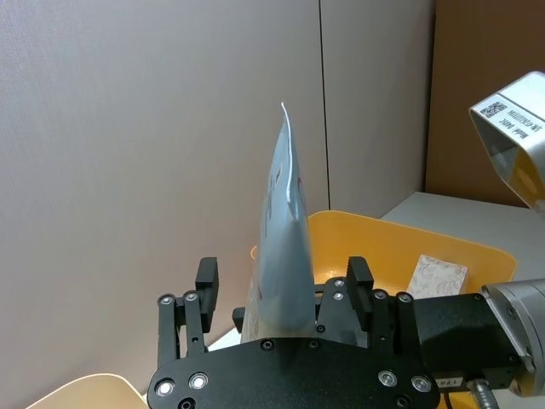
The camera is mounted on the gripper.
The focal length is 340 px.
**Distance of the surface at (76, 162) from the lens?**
31.8 cm

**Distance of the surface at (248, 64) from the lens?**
44.3 cm

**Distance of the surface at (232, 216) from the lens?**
47.4 cm

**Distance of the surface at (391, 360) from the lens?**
12.3 cm

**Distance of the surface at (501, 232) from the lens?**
70.6 cm

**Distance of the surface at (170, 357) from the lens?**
13.5 cm

